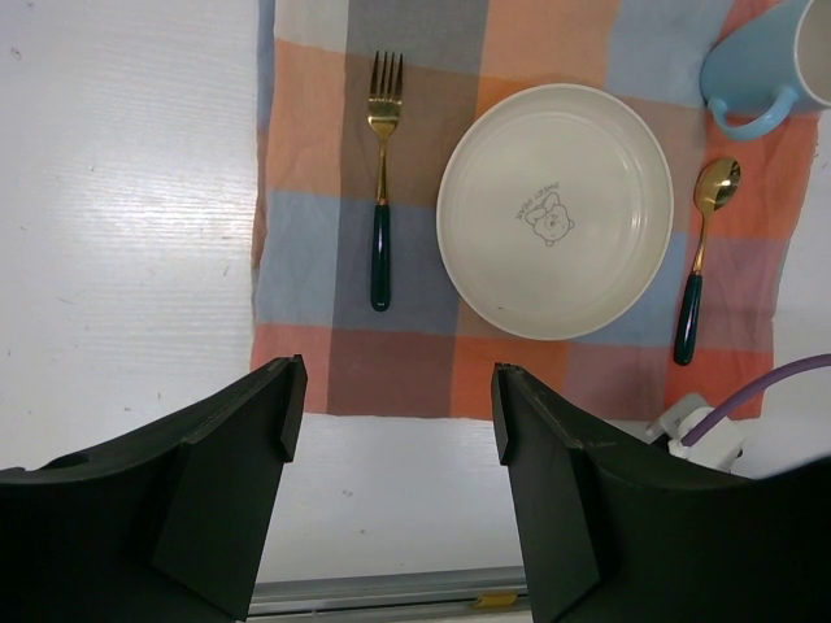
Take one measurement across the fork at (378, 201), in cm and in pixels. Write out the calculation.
Physical span: about 18.8 cm
Edge pixels: (373, 308), (387, 54)
Apparent span = sqrt((387 - 373)^2 + (308 - 54)^2) = 254 px
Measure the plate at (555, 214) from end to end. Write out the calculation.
Physical span: about 19.8 cm
Edge pixels: (555, 85), (555, 339)
Apparent span = 339 - 85 = 254 px
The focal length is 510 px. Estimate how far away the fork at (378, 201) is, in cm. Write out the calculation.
Depth = focal length * physical span / apparent span = 510 * 18.8 / 254 = 37.7 cm
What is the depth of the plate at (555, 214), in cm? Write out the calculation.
Depth = focal length * physical span / apparent span = 510 * 19.8 / 254 = 39.8 cm
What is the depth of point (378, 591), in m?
0.465
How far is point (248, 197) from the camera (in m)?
0.378
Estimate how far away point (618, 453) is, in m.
0.081
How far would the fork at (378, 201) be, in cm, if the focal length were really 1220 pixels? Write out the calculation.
Depth = focal length * physical span / apparent span = 1220 * 18.8 / 254 = 90.3 cm
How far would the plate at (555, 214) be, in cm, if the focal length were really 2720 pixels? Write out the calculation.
Depth = focal length * physical span / apparent span = 2720 * 19.8 / 254 = 212.0 cm
